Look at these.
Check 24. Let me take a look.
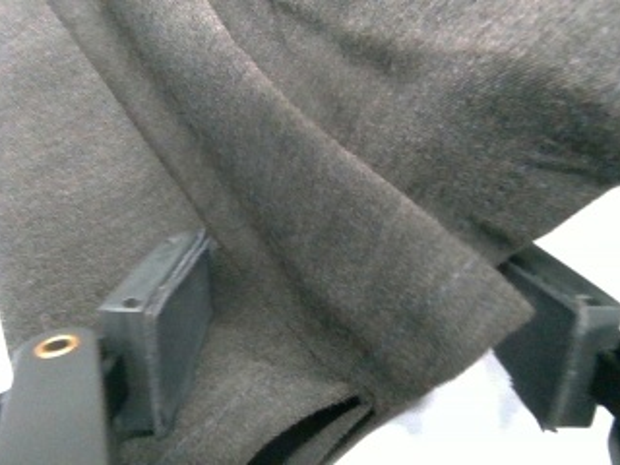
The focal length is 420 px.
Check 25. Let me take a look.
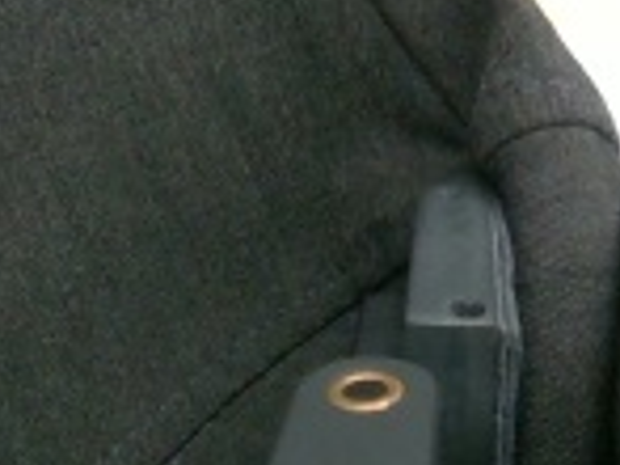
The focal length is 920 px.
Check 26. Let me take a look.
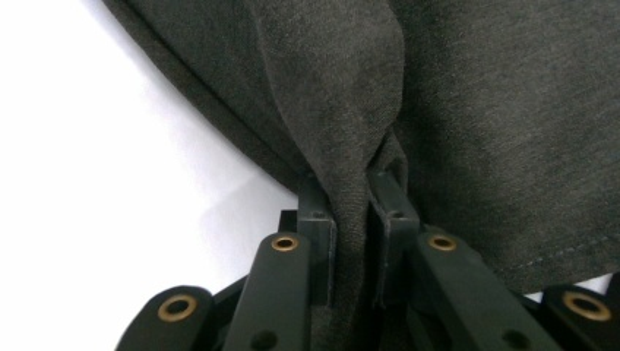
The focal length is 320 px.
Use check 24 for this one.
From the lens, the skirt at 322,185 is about 84 mm away.
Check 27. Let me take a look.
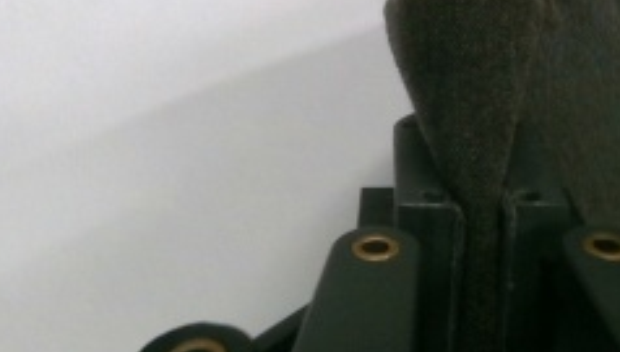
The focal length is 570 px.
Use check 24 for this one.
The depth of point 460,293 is 74 mm.
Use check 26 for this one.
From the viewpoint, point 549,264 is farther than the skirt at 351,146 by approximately 44 mm.
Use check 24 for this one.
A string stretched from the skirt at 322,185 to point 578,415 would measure 61 mm.
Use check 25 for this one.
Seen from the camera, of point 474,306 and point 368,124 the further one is point 368,124.
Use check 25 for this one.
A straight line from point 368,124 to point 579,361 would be 57 mm long.
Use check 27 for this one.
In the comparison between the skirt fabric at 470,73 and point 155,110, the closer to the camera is the skirt fabric at 470,73.
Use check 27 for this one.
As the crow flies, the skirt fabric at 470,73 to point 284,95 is 128 mm.
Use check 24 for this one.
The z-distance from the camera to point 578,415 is 74 mm.
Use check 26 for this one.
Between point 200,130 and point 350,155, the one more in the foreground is point 350,155.
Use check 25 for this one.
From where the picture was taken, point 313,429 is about 68 mm away.
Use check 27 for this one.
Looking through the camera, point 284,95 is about 207 mm away.
